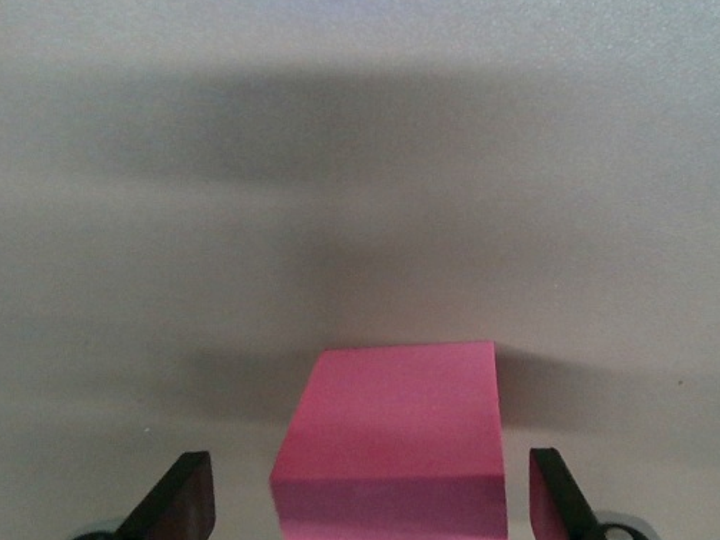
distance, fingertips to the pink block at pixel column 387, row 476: 0.04 metres
